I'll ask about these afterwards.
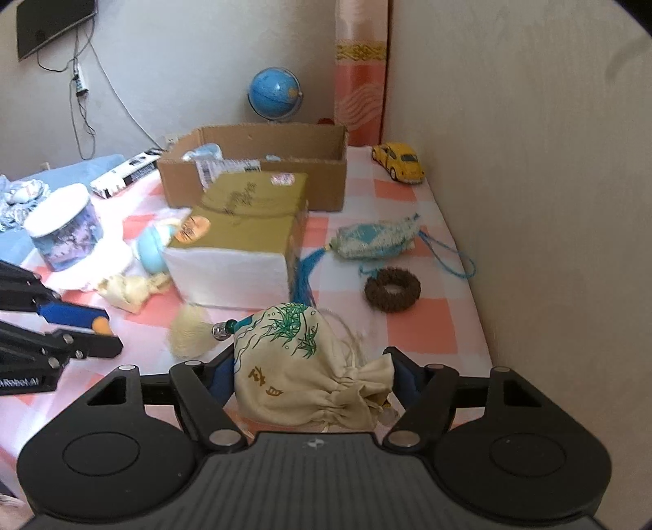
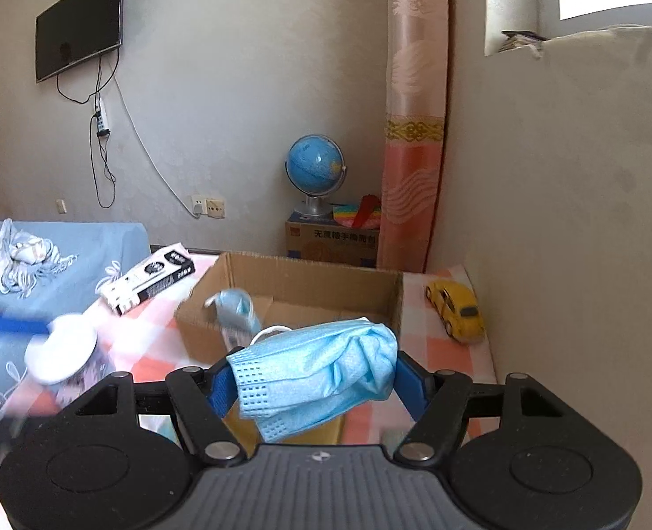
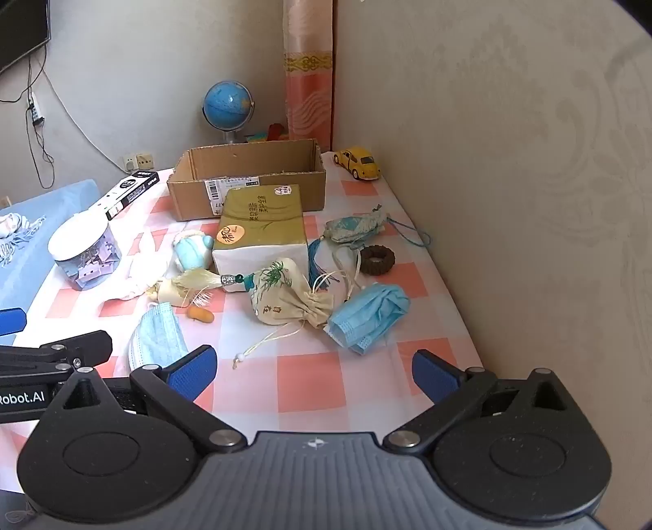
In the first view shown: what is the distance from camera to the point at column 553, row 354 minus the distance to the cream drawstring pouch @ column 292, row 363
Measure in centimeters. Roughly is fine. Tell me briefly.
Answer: Close to 2cm.
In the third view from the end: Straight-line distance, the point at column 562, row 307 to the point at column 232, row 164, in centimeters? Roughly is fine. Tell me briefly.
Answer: Approximately 33cm.
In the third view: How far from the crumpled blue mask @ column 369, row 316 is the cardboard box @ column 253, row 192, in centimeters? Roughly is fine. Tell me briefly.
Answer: Straight line: 22cm.
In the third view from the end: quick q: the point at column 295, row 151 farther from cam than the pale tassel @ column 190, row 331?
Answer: yes
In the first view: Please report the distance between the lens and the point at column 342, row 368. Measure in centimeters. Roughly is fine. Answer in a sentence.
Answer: It's roughly 12cm from the lens.
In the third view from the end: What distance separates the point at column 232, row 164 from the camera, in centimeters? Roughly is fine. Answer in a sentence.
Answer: The point at column 232, row 164 sits about 31cm away.
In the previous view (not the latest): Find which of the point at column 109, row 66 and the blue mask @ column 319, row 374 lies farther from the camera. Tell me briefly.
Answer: The point at column 109, row 66, I'd say.
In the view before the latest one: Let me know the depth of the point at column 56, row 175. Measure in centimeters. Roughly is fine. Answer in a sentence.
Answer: It's roughly 144cm from the lens.
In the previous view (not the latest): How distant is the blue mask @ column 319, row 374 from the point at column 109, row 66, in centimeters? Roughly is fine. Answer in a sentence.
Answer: My estimate is 173cm.
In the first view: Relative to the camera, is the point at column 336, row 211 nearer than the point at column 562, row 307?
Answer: no
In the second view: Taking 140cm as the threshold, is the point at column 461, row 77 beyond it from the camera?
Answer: no
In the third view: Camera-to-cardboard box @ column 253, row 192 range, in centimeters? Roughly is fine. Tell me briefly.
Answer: Looks like 37cm.
